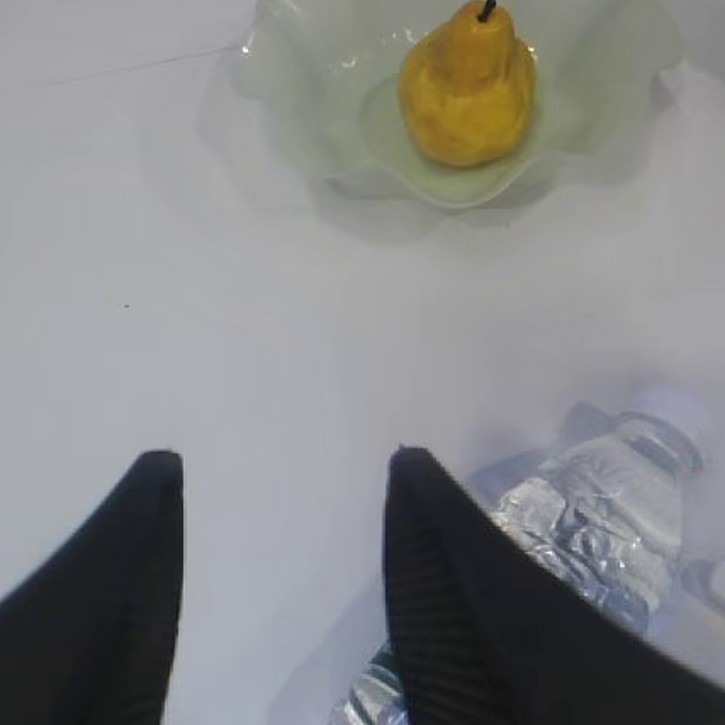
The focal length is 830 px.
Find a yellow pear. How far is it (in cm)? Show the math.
Position in the image: (467, 75)
Opposite edges: (435, 31), (505, 153)
Span in the image = √((505 − 435)² + (153 − 31)²) = 141 px
Actual span ≈ 7.0 cm
Distance = focal length × actual span ÷ span in the image = 830 × 7.0 ÷ 141 = 41.2 cm
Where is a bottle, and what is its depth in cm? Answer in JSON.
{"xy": [596, 511], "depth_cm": 27.7}
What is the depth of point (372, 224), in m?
0.428
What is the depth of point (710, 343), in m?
0.364
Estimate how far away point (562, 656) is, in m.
0.070
